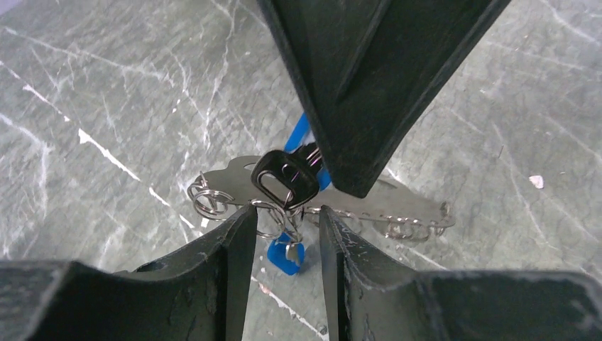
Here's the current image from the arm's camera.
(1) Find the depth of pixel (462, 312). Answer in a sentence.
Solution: The camera is separated from pixel (462, 312) by 31 mm.
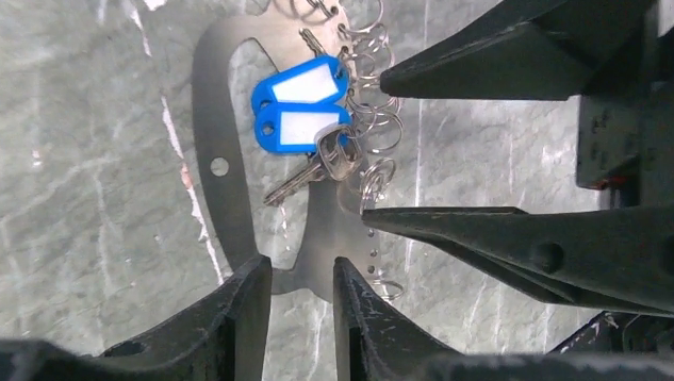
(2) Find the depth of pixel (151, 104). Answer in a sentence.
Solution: The camera is separated from pixel (151, 104) by 178 mm.
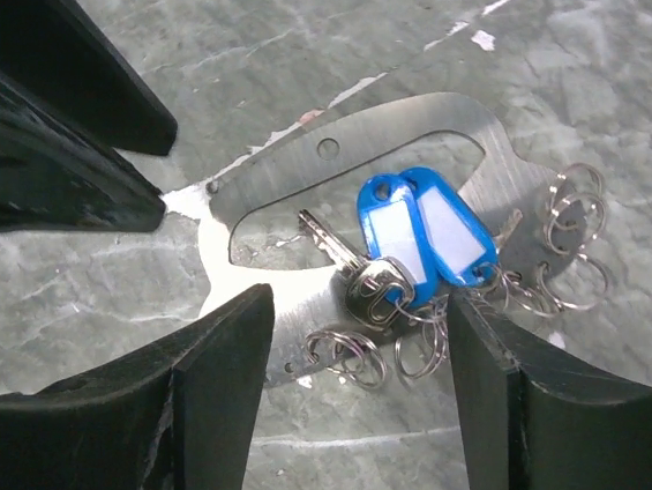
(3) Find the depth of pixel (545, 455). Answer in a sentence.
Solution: The camera is separated from pixel (545, 455) by 62 mm.
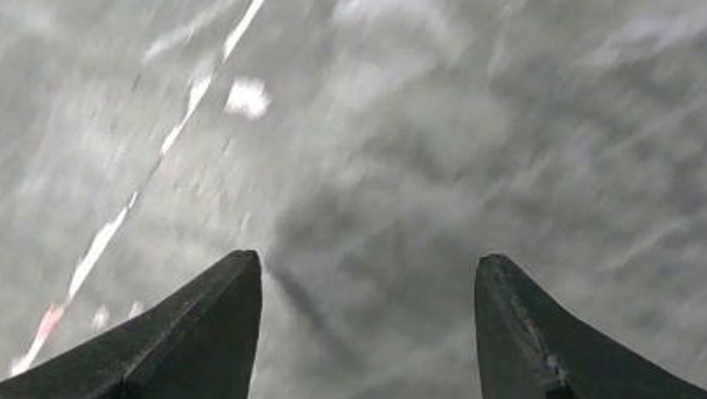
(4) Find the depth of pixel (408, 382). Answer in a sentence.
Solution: The camera is separated from pixel (408, 382) by 160 mm.
